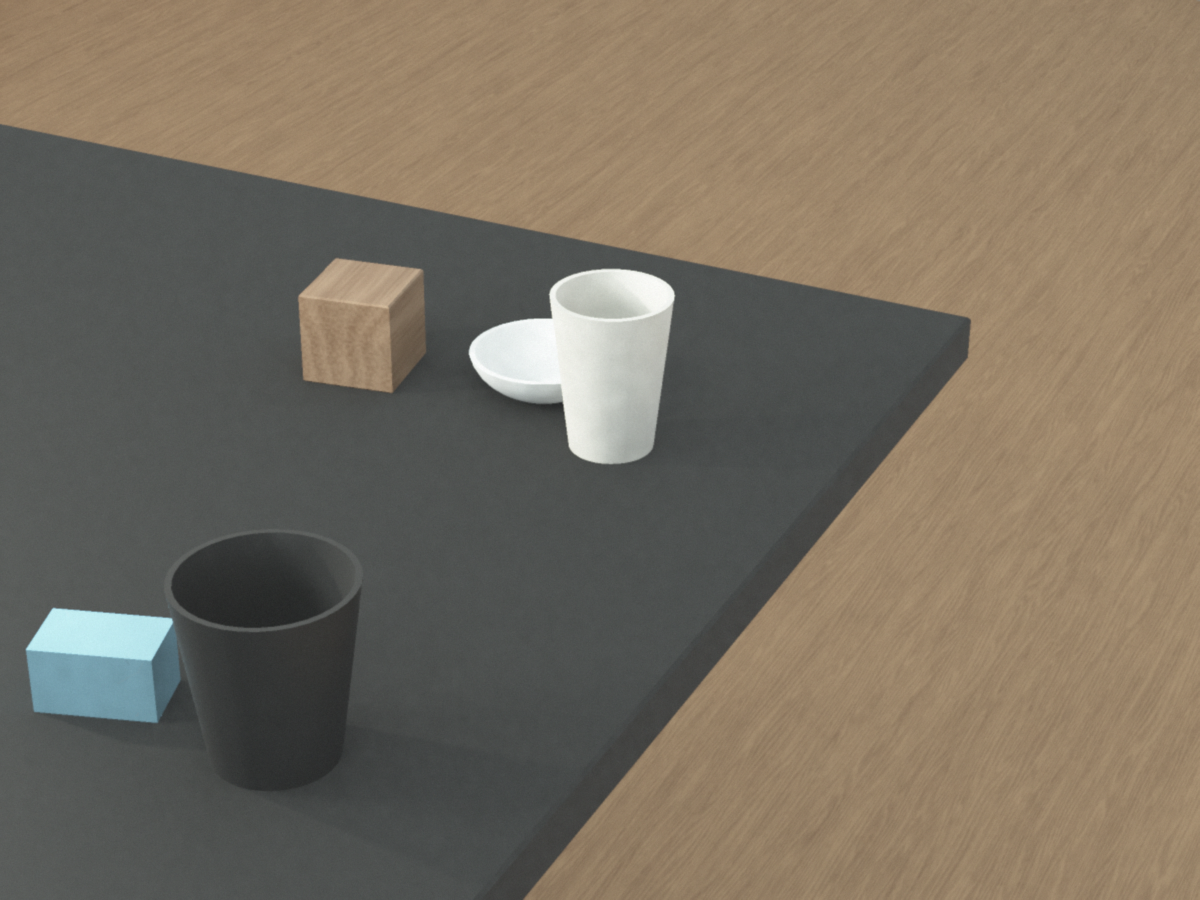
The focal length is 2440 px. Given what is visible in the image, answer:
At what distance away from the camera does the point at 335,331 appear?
4.574 ft

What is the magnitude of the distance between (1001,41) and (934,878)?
2.363m

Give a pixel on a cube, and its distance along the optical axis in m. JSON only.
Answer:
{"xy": [362, 325], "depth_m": 1.387}

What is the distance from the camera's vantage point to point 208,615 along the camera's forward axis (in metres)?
1.081

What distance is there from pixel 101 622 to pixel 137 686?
4.0cm

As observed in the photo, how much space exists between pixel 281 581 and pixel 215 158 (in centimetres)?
276.0

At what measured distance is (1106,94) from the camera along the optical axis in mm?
4032

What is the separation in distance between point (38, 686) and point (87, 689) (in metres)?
0.023

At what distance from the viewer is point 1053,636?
2573mm

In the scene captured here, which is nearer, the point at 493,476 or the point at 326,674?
the point at 326,674

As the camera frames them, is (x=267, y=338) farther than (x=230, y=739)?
Yes

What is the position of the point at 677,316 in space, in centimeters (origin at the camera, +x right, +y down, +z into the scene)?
(4.7, -8.2, 149.6)

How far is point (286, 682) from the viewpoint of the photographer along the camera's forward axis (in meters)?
1.031

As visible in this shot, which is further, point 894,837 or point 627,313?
point 894,837

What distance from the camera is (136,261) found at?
1567 mm

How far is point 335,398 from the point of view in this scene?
139.8 centimetres

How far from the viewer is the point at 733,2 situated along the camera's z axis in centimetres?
445.4

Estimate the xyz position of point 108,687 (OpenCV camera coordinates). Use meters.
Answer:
(-0.223, 0.108, 1.106)
